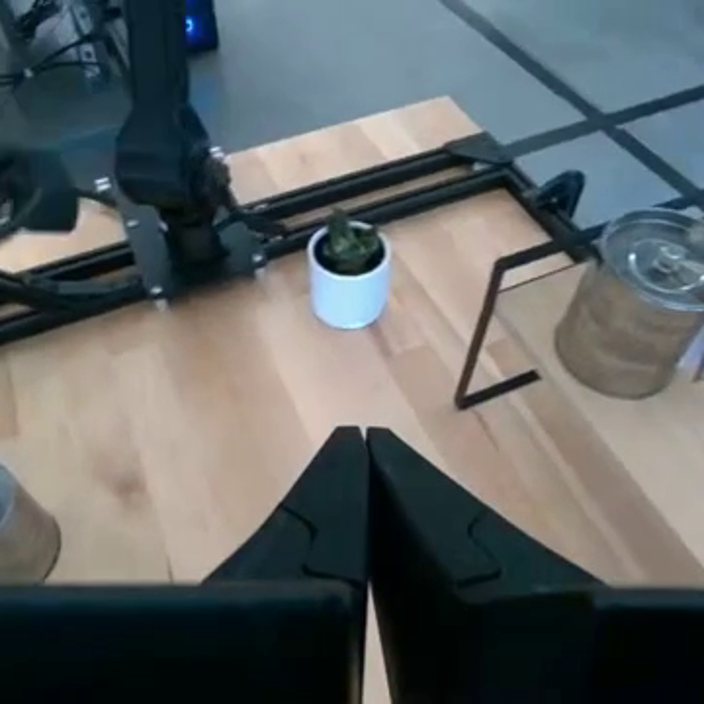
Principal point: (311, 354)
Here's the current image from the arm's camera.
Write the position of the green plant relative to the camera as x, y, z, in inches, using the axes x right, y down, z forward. [1.6, -3.6, 22.8]
